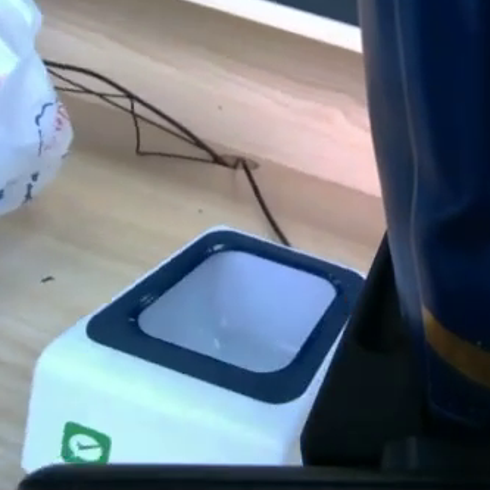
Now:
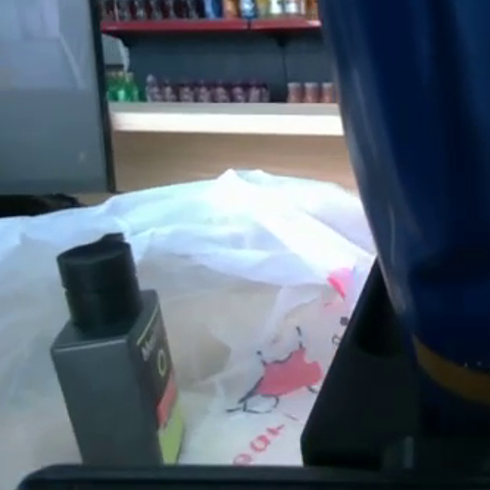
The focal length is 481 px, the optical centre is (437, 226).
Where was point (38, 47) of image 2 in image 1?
out of view
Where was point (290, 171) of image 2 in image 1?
[95, 24]
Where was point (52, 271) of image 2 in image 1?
out of view
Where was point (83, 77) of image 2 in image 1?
out of view
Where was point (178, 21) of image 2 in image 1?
out of view
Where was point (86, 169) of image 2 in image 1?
out of view
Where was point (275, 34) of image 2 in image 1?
out of view
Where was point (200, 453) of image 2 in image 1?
out of view
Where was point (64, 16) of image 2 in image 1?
out of view
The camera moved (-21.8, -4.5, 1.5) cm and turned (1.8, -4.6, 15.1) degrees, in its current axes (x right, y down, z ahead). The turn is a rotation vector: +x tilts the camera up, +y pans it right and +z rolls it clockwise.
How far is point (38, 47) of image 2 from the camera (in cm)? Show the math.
Match in image 1: out of view, so can't triangulate
Depth ≈ 45.4 cm
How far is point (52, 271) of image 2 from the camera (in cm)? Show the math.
Match in image 1: out of view, so can't triangulate
Depth ≈ 25.1 cm
